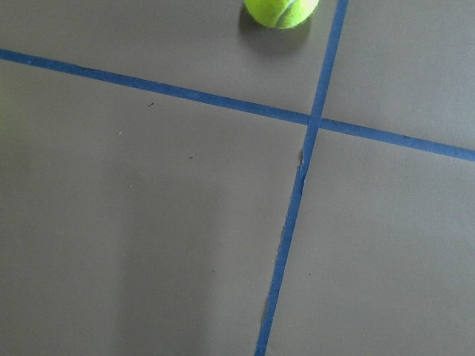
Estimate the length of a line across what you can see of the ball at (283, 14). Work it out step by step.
True span ~ 5.2 cm
Endpoints: (251, 14), (311, 14)
Apparent span = 311 - 251 = 60 px
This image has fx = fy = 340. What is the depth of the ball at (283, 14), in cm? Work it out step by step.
Depth = focal length * true span / apparent span = 340 * 5.2 / 60 = 29.5 cm
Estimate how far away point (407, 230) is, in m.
0.332
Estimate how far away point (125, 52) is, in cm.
33.7
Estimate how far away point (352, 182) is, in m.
0.332
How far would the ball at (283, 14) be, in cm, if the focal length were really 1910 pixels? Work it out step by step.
Depth = focal length * true span / apparent span = 1910 * 5.2 / 60 = 165.5 cm
